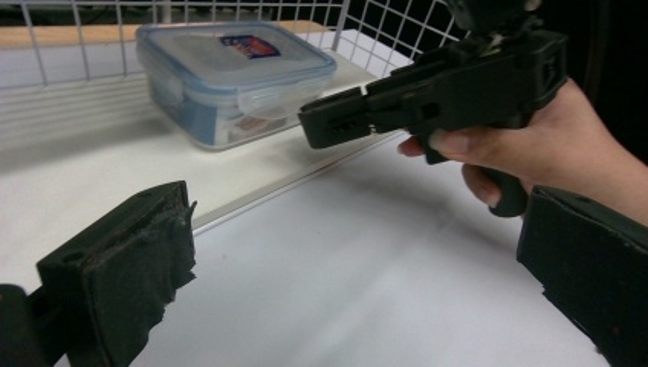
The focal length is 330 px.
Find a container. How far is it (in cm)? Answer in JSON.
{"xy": [231, 78], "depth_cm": 19.8}
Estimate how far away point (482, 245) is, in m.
0.246
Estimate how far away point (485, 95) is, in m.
0.161
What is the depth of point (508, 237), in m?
0.262
